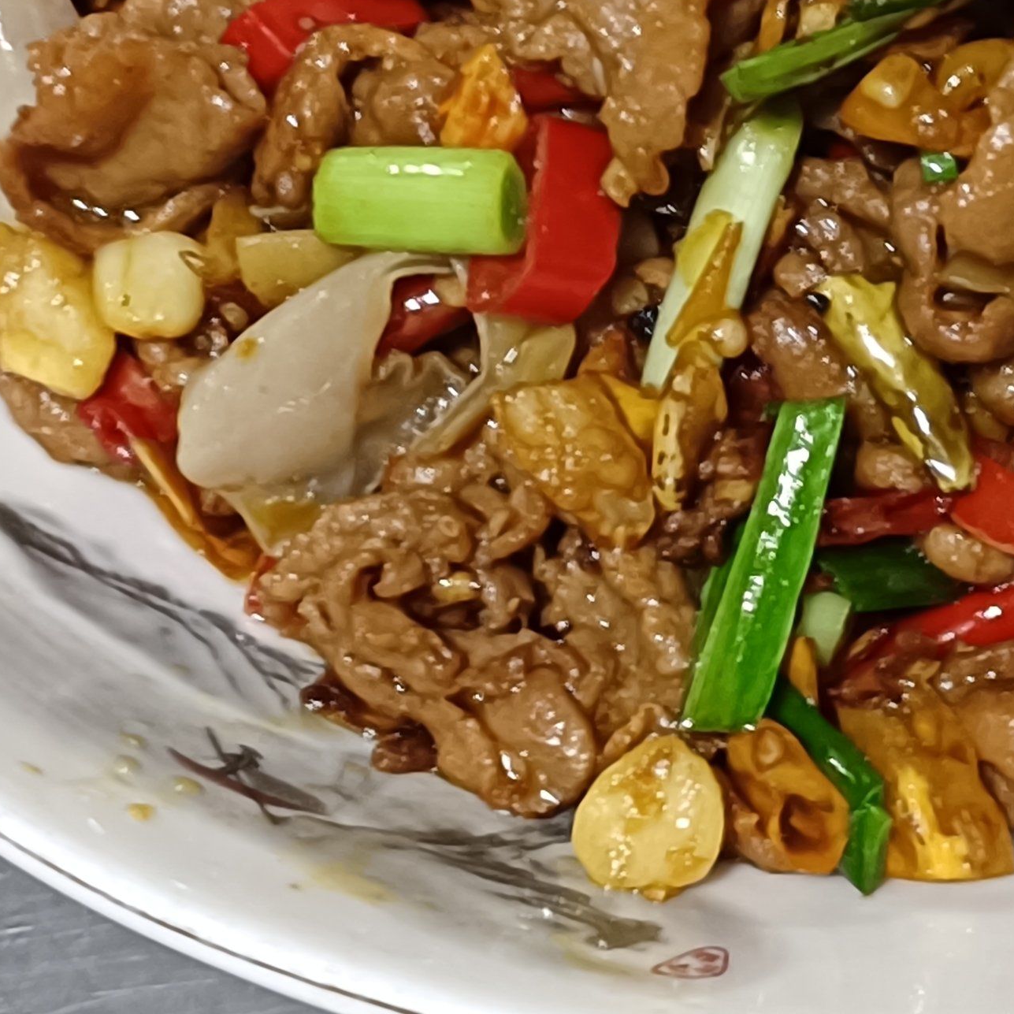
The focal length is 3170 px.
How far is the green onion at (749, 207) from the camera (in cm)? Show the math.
Endpoints: (766, 107), (661, 387)
True size ≈ 3.6 cm
Apparent size = sqrt((766 - 661)^2 + (387 - 107)^2) = 299 px
Distance = focal length * true size / apparent size = 3170 * 3.6 / 299 = 38.2 cm
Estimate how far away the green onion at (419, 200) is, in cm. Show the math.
Endpoints: (312, 193), (527, 204)
True size ≈ 2.6 cm
Apparent size = sqrt((527 - 312)^2 + (204 - 193)^2) = 215 px
Distance = focal length * true size / apparent size = 3170 * 2.6 / 215 = 38.3 cm
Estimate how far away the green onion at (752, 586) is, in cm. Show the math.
Endpoints: (825, 399), (714, 731)
True size ≈ 4.0 cm
Apparent size = sqrt((825 - 714)^2 + (731 - 399)^2) = 350 px
Distance = focal length * true size / apparent size = 3170 * 4.0 / 350 = 36.2 cm
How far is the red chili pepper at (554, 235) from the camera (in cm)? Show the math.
Endpoints: (600, 129), (515, 317)
True size ≈ 2.3 cm
Apparent size = sqrt((600 - 515)^2 + (317 - 129)^2) = 206 px
Distance = focal length * true size / apparent size = 3170 * 2.3 / 206 = 35.4 cm
